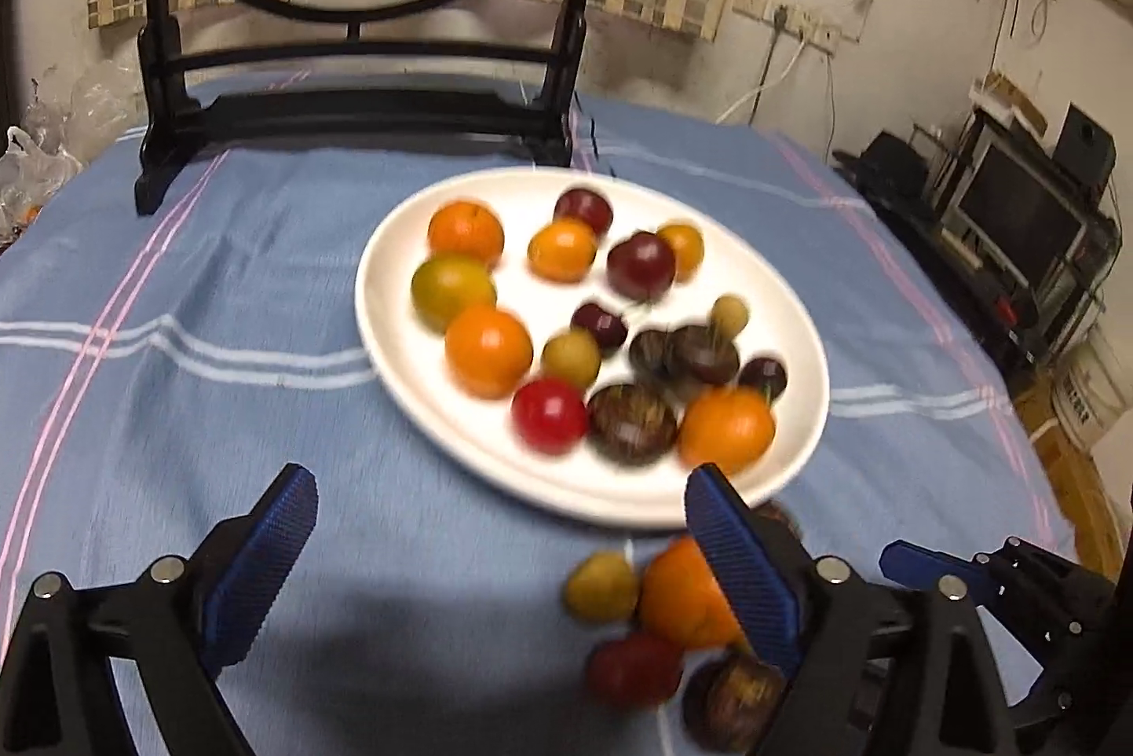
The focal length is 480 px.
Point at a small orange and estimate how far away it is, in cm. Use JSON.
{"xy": [489, 352], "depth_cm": 19.3}
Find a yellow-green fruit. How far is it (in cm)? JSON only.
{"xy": [603, 590], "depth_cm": 14.5}
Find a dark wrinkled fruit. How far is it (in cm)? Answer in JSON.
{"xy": [633, 427], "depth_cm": 18.5}
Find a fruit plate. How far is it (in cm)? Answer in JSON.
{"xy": [655, 490], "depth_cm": 18.7}
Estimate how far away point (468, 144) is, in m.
0.414
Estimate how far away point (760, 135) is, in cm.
60.0
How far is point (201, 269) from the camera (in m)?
0.237
